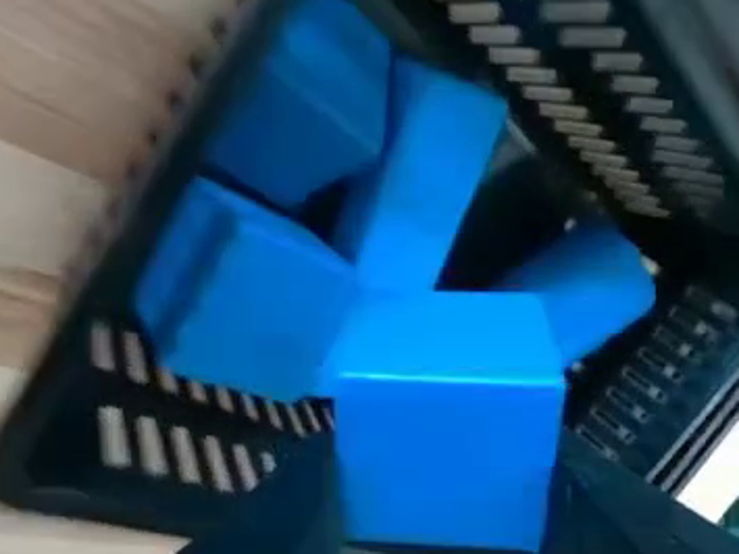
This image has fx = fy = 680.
If the gripper were lined up over the small blue cube seen at <585, 275> but meant to reach the blue block seen at <450, 382>, which way should it shift in the image, left or right?
=> left
If the gripper were lined up over the blue block seen at <450, 382> but meant to reach the small blue cube seen at <585, 275>, which way should it shift in the image, left or right?
=> right
